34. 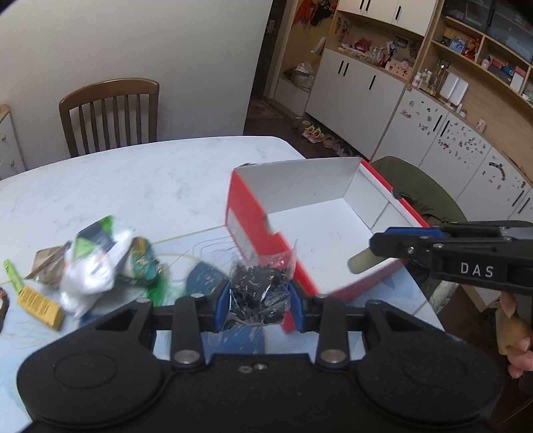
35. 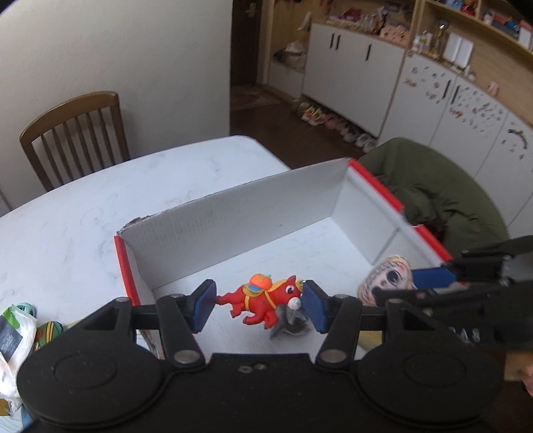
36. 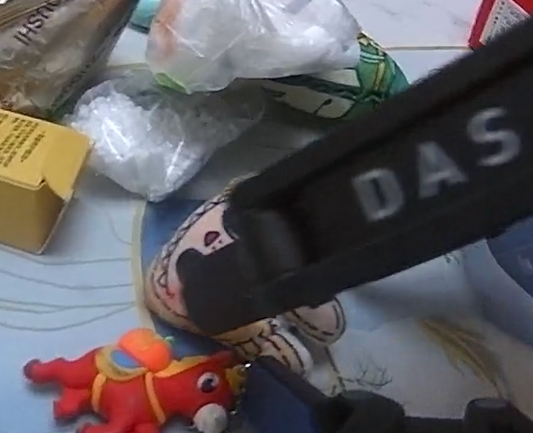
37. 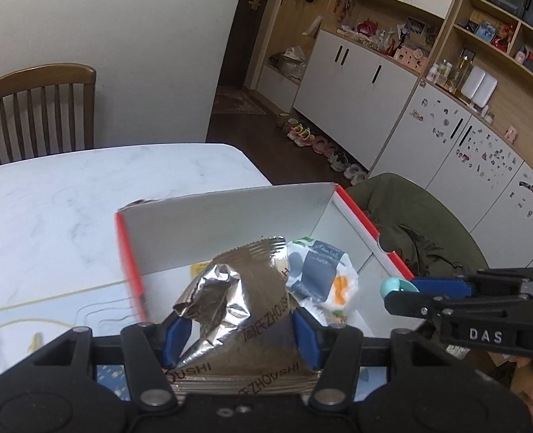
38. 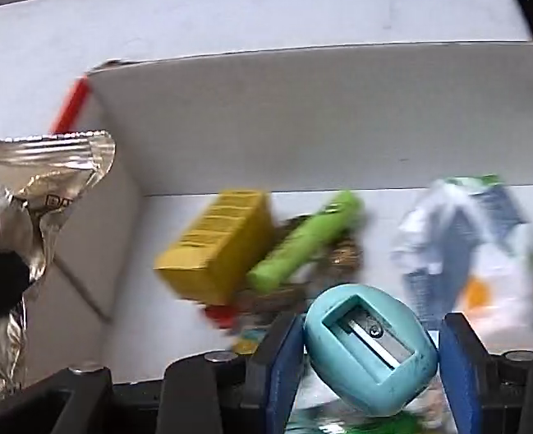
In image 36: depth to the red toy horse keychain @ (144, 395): 147mm
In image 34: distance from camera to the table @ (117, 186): 417mm
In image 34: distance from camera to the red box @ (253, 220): 313mm
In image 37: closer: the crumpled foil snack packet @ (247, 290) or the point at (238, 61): The crumpled foil snack packet @ (247, 290)
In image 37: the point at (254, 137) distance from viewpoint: 2316mm
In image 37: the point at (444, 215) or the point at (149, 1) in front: The point at (444, 215)
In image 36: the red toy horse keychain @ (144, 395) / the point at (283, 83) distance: 148mm
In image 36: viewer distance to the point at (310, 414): 115mm
